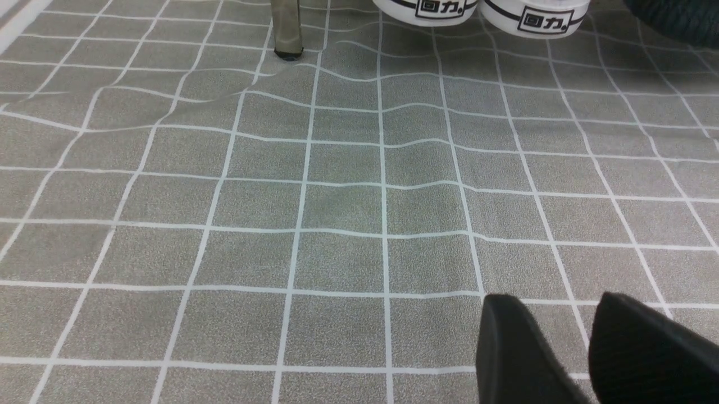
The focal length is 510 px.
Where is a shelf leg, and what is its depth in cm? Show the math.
Pixel: (286, 28)
Opposite edges: (273, 31), (301, 28)
Apparent size = sqrt((301 - 273)^2 + (31 - 28)^2) = 28 px
Real size: about 2.3 cm
Depth = focal length * real size / apparent size = 510 * 2.3 / 28 = 41.9 cm
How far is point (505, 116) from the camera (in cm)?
39.2
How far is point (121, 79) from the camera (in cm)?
39.9
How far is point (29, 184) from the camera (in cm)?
29.9
